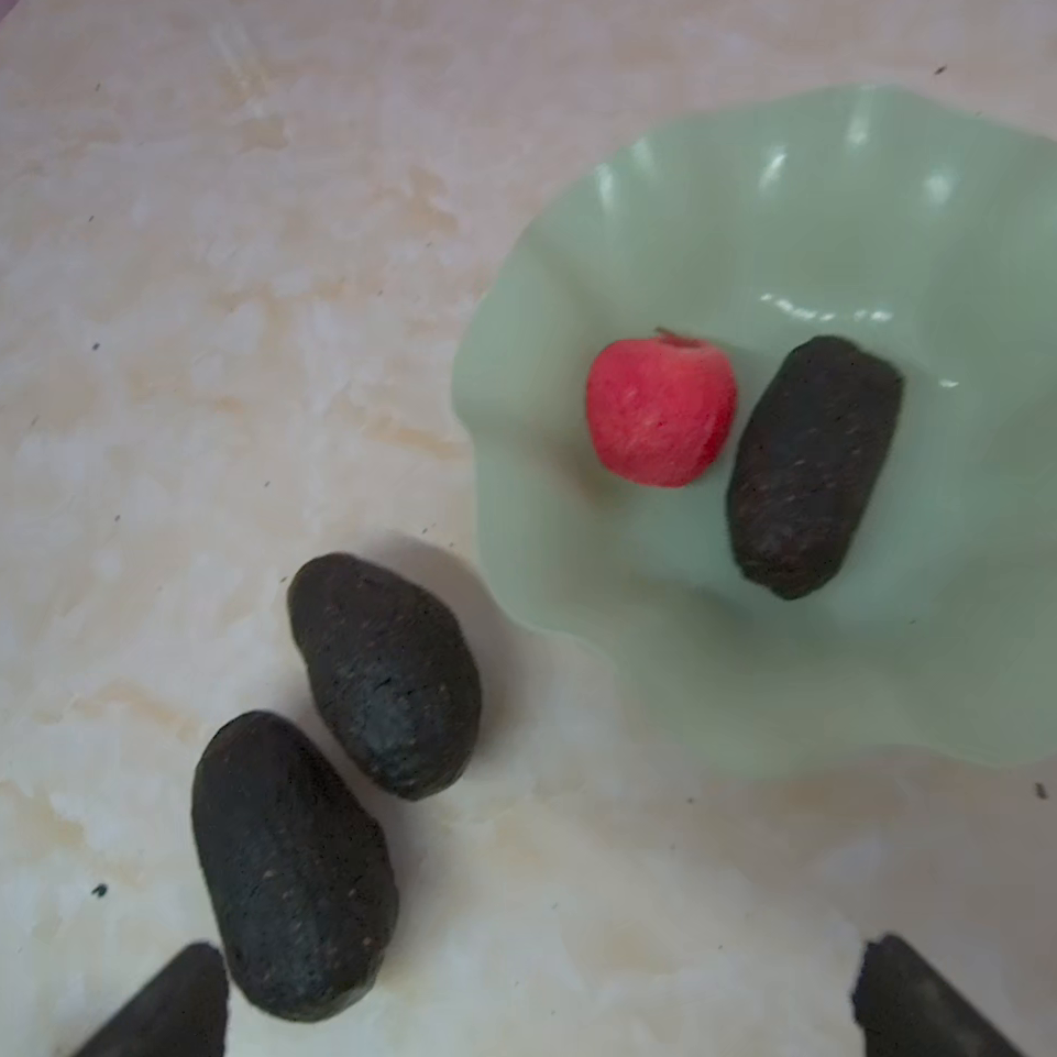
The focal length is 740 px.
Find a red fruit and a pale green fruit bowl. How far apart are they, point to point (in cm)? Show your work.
Red fruit: at (663, 396), depth ≈ 24.6 cm
Pale green fruit bowl: at (854, 212), depth ≈ 27.4 cm
Gap in the image plane ≈ 10.2 cm
Depth gap = 27.4 - 24.6 = 2.8 cm
Distance = sqrt(gap in the image plane^2 + depth gap^2) = sqrt(10.2^2 + 2.8^2) = 10.6 cm
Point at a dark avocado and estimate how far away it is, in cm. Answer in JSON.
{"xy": [289, 840], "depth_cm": 21.8}
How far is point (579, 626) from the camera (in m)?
0.21
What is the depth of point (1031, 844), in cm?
22.5
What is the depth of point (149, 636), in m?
0.31
